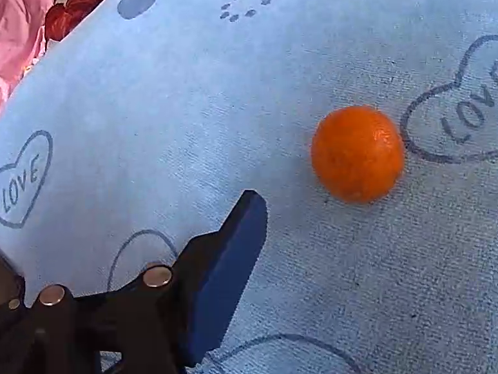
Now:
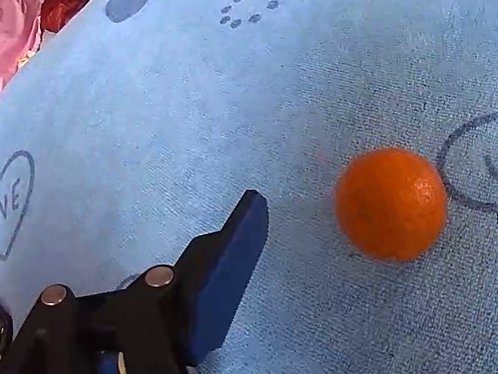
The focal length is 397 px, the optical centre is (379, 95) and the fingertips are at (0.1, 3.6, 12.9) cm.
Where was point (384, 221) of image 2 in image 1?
[348, 162]
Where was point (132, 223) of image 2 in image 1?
[139, 187]
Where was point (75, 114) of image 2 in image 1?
[88, 98]
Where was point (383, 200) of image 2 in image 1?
[346, 144]
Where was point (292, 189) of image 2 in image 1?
[279, 151]
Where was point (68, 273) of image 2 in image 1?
[78, 239]
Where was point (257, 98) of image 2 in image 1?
[250, 79]
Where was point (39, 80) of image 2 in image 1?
[56, 71]
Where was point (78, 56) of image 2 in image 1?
[91, 49]
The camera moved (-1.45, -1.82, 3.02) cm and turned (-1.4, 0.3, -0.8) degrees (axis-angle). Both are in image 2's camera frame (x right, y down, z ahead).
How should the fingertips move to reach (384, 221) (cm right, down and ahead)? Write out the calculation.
In image 1: (348, 162)
Lens distortion: small
Corrected for the turn = (348, 162) rotated by (1.4, -0.3, 0.8) degrees = (345, 152)
Disparity in y = 152 - 221 = -69 px
Pixels from centre = 152 - 95 = 57 px
Depth = (focal length × move down - pixels from centre × move ahead) / disparity = (397 × (-1.82) - 57 × 3.02) / (-69) = (-722.54 - 172.14) / (-69) = -894.68 / (-69) = 13.0 cm
Right of the camera ≈ 0.2 cm
Down from the camera ≈ 4.3 cm
From the fingertips = (right, down, depth) - fingertips = (0.2, 4.3, 13.0) - (0.1, 3.6, 12.9) = (0.1, 0.7, 0.1) cm
Would the fingertips close on that exact spot? yes
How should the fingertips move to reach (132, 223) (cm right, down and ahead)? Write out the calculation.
In image 1: (139, 187)
Lens distortion: too large to triangulate
Depth by eye ≈ 16.2 cm
Right of the camera ≈ -12.3 cm
Down from the camera ≈ 6.4 cm
From the fingertips = (right, down, depth) - fingertips = (-12.3, 6.4, 16.2) - (0.1, 3.6, 12.9) = (-12.4, 2.8, 3.3) cm
Would the fingertips close on that exact spot? no
